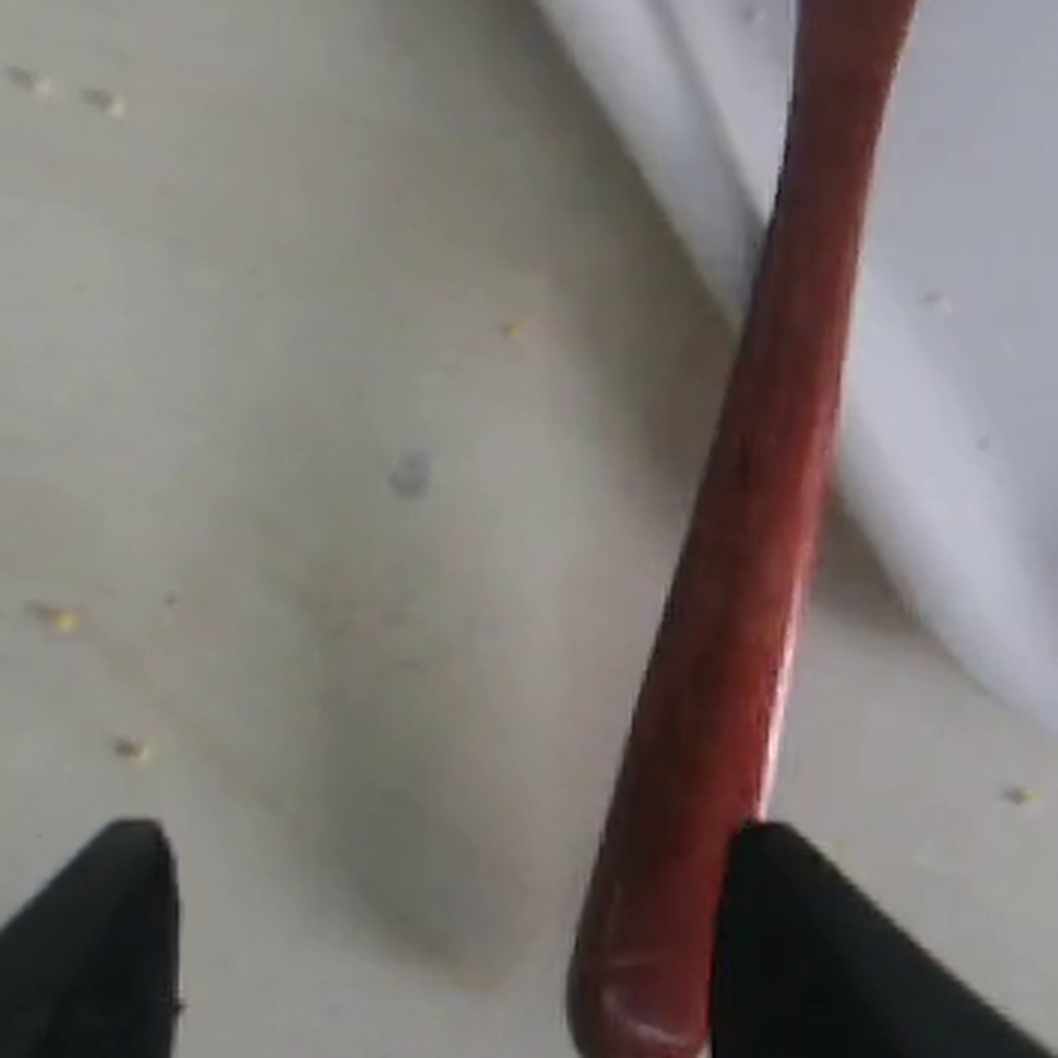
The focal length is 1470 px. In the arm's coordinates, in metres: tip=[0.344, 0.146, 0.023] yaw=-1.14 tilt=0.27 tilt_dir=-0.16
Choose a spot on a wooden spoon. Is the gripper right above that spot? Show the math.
Wooden spoon: pixel (698, 755)
Going straight down, the gripper lands at: (405, 804)
Offset right in the picture ≈ 0.023 m
Offset up in the picture ≈ 0.011 m
Picture right, in the arm's axes = (cos(yaw), sin(yaw)) = (cos(-1.14), sin(-1.14)) = (0.418, -0.909)
Picture up, in the arm's axes = (-sin(yaw), cos(yaw)) = (0.909, 0.418)
Move = offset right * picture right + offset up * picture up = 0.023 * (0.418, -0.909) + 0.011 * (0.909, 0.418) = (0.020, -0.016) m
Target = tip + move = (0.344, 0.146) + (0.020, -0.016) = (0.364, 0.130) m
Length of the move = sqrt(0.020^2 + (-0.016)^2) = 0.026 m
Lined up (within 0.02 m)? 0.026 >= 0.02, so no
